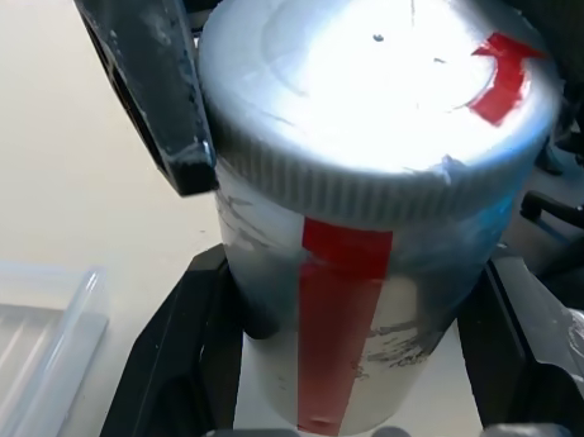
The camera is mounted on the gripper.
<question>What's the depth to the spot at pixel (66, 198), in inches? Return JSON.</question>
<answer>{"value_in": 13.2}</answer>
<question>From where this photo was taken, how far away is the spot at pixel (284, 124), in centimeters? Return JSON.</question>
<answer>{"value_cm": 6.9}</answer>
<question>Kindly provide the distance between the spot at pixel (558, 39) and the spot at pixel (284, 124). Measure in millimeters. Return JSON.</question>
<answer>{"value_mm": 56}</answer>
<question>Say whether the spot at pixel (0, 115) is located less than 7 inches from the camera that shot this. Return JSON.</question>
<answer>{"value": false}</answer>
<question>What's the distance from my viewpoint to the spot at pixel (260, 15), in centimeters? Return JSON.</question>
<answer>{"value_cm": 8.4}</answer>
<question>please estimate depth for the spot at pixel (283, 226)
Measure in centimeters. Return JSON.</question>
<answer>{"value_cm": 7.9}</answer>
